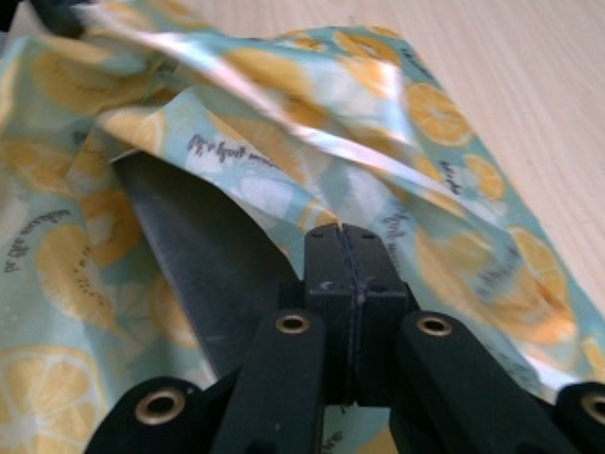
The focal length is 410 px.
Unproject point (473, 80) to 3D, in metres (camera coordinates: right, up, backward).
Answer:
(0.124, 0.106, -0.298)

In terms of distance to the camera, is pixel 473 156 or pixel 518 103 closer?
pixel 473 156

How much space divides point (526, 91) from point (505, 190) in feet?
0.384

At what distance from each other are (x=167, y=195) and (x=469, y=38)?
0.931 ft

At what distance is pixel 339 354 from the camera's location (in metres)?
0.078

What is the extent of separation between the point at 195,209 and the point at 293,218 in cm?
4.5

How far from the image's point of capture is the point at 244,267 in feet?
0.437

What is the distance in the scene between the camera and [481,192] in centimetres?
22.2

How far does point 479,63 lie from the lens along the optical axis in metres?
0.309

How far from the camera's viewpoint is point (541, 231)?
21.4 cm

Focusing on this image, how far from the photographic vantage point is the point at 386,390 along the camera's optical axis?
0.078 meters

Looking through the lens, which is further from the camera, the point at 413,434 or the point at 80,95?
the point at 80,95

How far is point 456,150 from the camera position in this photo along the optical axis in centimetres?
23.5

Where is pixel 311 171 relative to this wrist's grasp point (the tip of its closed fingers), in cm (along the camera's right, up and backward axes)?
(-0.4, 2.9, -5.1)

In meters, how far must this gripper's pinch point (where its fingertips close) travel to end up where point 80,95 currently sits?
0.110

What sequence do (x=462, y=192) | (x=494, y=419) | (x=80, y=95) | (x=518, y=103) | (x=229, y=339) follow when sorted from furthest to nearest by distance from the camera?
1. (x=518, y=103)
2. (x=462, y=192)
3. (x=80, y=95)
4. (x=229, y=339)
5. (x=494, y=419)

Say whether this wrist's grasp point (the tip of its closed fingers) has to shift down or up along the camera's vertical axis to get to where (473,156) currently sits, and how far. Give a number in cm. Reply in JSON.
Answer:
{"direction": "up", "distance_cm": 4.7}

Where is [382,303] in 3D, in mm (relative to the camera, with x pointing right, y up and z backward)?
(15, -14, -75)

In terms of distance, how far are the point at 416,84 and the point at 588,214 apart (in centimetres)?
12.9

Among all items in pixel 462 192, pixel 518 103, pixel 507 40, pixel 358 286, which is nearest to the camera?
pixel 358 286

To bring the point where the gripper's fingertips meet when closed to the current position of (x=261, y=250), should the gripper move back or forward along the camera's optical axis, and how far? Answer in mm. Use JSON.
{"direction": "forward", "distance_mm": 27}

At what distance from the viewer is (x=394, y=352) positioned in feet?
0.238

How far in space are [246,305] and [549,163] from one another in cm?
23.4

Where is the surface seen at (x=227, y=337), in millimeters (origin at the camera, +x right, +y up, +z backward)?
(-20, -30, -111)

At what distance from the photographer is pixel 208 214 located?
149mm

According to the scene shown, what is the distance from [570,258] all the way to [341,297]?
20.7cm

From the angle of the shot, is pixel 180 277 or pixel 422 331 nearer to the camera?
pixel 422 331
